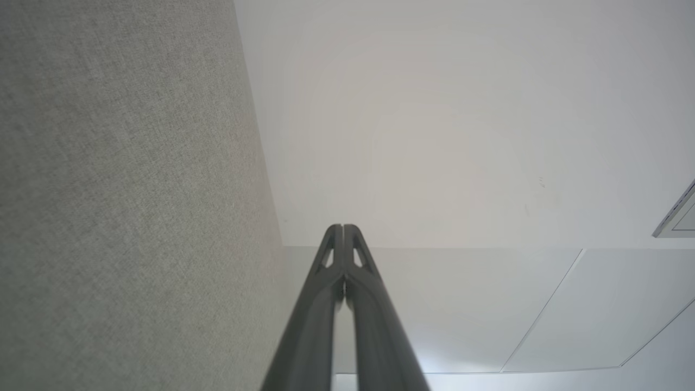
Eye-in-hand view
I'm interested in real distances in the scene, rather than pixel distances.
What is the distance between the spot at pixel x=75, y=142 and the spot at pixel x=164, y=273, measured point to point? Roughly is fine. 4 inches.
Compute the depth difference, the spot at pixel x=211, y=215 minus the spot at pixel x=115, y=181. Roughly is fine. 4 inches.
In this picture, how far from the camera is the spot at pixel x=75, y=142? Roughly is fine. 5 inches.
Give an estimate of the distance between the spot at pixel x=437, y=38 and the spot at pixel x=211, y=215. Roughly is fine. 18 inches.
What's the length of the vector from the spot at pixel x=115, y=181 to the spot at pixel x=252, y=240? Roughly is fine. 8 inches.
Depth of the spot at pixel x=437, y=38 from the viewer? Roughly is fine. 18 inches.
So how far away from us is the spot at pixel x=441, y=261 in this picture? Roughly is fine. 31 inches.
